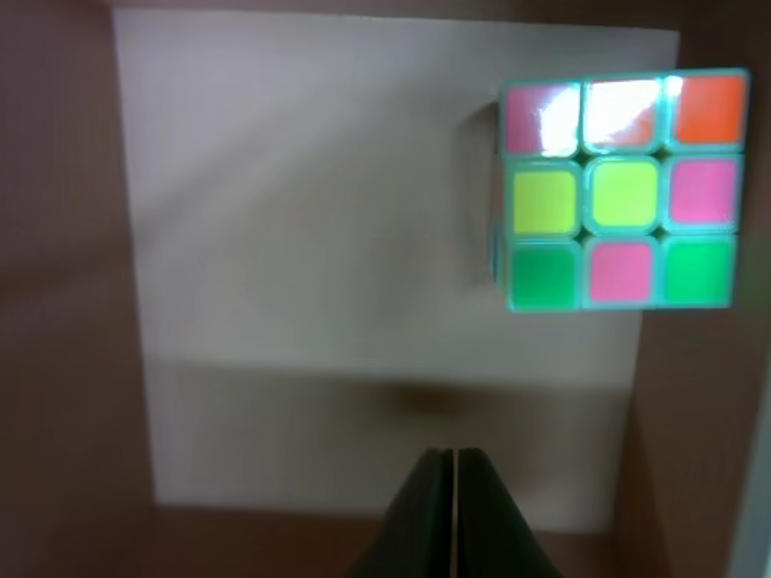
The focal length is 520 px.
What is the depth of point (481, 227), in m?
0.185
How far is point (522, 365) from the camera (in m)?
0.196
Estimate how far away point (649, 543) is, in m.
0.176
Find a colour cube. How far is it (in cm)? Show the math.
Position in the image: (615, 203)
Opposite edges: (498, 190), (739, 190)
Span in the image = 739 - 498 = 241 px
Actual span ≈ 5.8 cm
Depth = focal length × actual span / span in the image = 520 × 5.8 / 241 = 12.5 cm
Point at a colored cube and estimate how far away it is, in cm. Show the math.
Position in the image: (697, 256)
Opposite edges: (698, 308), (700, 237)
Span in the image = √((700 - 698)² + (308 - 237)²) = 71 px
Actual span ≈ 1.8 cm
Depth = focal length × actual span / span in the image = 520 × 1.8 / 71 = 13.2 cm
